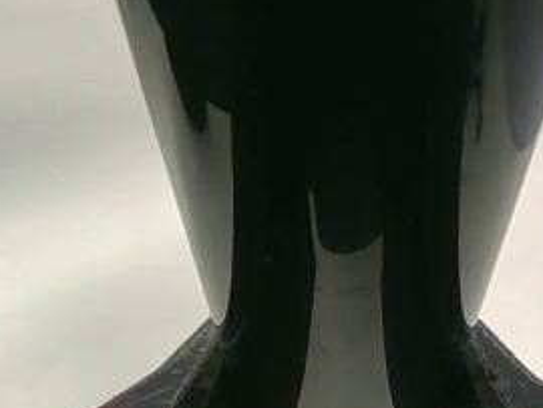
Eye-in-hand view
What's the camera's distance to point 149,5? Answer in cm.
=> I'd estimate 6.8 cm.
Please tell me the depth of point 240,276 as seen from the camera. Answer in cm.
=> The camera is 9.5 cm from point 240,276.
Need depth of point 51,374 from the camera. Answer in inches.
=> It's 17.1 in away.
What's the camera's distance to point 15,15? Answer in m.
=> That's 0.598 m.
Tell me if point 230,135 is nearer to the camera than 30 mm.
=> no
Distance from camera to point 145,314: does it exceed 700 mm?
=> no
